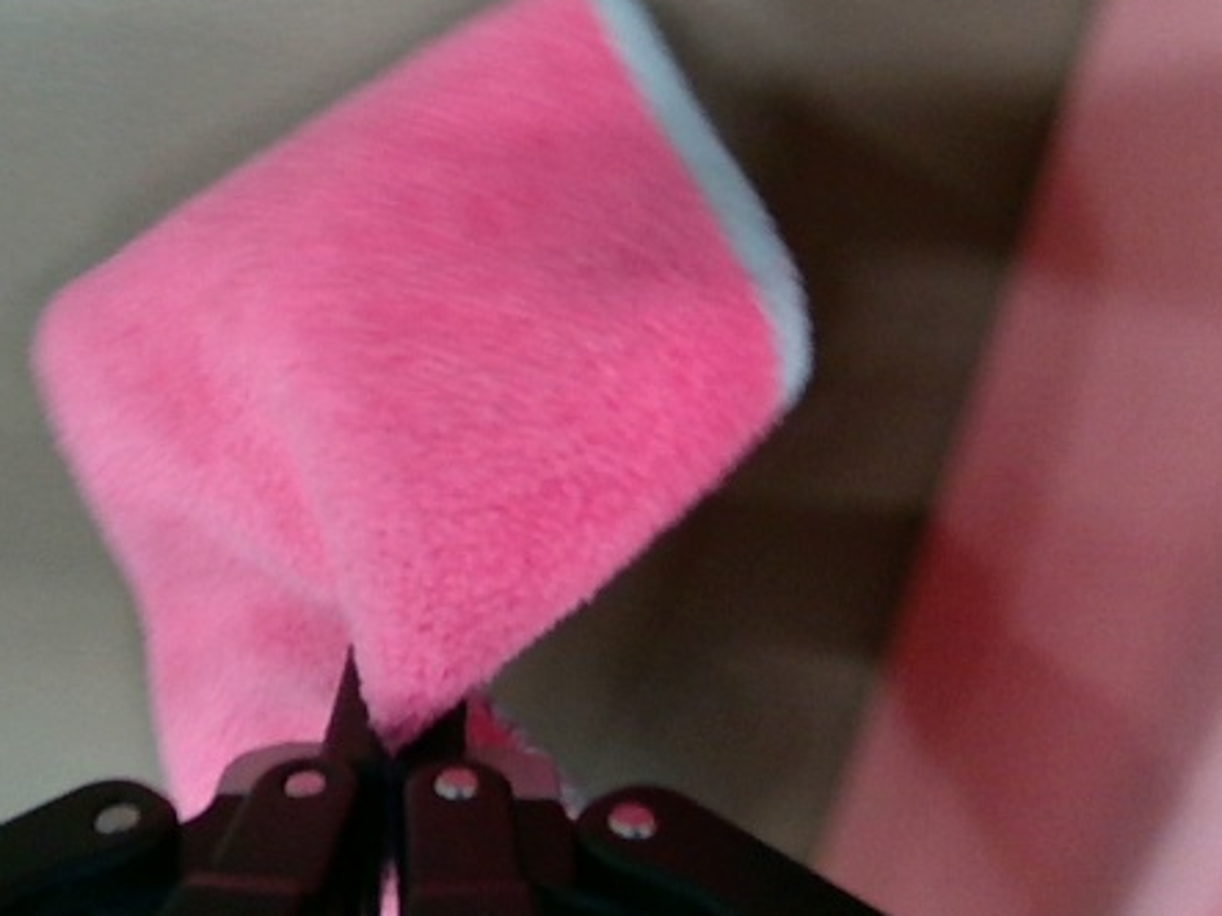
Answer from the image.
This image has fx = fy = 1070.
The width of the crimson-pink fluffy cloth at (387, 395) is 13 cm.
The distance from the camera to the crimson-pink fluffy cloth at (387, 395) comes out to 16 cm.
